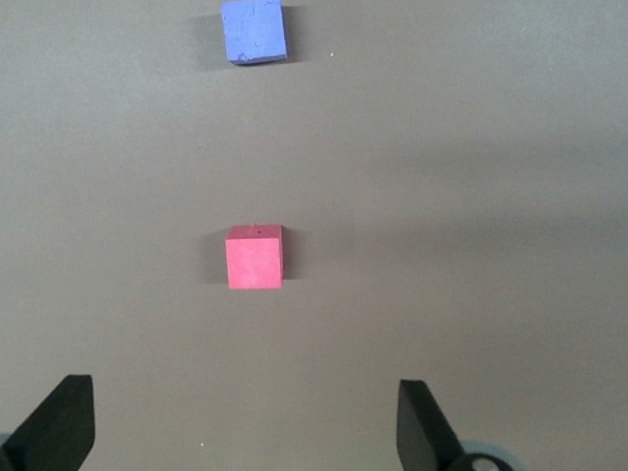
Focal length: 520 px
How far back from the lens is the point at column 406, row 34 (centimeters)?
57.6 centimeters.
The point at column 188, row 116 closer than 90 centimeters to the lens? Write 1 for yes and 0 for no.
1
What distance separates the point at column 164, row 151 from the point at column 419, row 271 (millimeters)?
341 millimeters.
